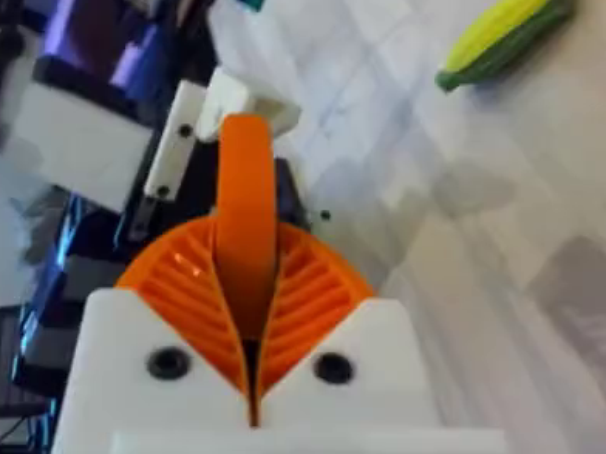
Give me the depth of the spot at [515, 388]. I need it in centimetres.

That's 32 centimetres.

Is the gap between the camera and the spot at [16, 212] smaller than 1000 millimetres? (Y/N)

N

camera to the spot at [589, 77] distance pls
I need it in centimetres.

It's 33 centimetres away.

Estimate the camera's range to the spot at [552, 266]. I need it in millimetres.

I'd say 323 millimetres.

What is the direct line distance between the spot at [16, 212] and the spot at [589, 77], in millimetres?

I'd say 2119 millimetres.

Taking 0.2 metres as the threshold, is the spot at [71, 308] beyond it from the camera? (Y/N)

Y

